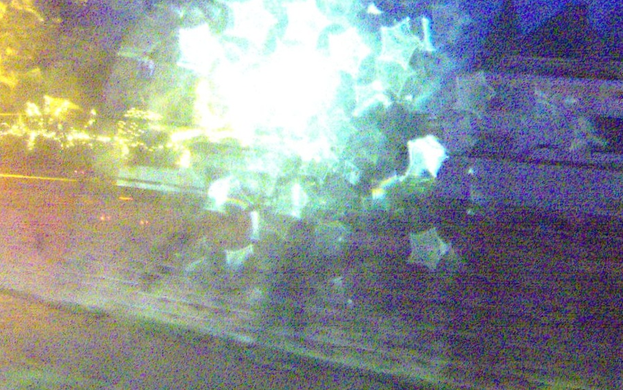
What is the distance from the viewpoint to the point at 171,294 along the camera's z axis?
31.3 feet

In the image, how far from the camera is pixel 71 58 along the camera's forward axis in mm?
39466

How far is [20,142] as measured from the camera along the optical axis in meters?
11.4

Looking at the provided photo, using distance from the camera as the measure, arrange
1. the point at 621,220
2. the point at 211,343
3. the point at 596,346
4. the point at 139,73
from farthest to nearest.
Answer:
the point at 139,73 > the point at 621,220 > the point at 211,343 > the point at 596,346

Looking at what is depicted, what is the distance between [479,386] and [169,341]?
410cm

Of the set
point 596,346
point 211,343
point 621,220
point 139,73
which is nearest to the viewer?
point 596,346

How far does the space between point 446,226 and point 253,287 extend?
9.16 feet

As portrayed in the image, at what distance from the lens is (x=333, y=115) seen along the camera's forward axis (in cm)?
958

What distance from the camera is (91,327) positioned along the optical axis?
958cm

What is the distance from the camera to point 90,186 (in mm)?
10006

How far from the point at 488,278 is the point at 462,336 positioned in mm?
791

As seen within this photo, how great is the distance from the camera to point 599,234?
10448 millimetres

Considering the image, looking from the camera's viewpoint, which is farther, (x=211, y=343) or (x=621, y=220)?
(x=621, y=220)

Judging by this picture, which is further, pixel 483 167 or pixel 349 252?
pixel 483 167

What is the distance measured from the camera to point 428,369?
8.51 metres

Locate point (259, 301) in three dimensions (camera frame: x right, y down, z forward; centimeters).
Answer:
(-70, 141, 921)

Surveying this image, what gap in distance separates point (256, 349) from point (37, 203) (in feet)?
14.7

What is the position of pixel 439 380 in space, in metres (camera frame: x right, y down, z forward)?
(1.64, 2.27, 8.49)

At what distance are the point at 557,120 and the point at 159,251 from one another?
6.47 m

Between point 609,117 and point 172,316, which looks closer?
point 172,316

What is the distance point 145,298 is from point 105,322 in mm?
633

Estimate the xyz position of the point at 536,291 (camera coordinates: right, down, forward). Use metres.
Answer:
(2.84, 1.18, 8.43)

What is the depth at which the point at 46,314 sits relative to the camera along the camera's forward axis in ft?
31.9
